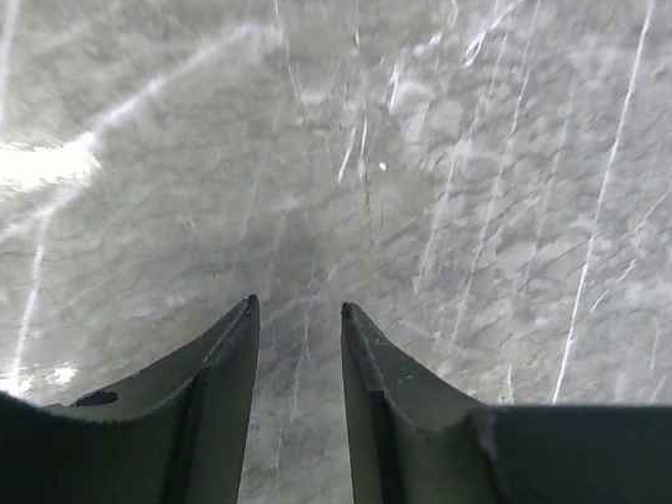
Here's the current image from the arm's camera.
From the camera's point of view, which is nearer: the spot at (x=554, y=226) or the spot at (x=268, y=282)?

the spot at (x=268, y=282)

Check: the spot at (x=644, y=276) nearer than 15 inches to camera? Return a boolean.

true

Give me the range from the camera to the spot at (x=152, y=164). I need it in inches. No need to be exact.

7 inches

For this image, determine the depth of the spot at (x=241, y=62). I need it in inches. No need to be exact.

7 inches

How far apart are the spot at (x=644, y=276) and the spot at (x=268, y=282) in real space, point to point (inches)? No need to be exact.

9 inches

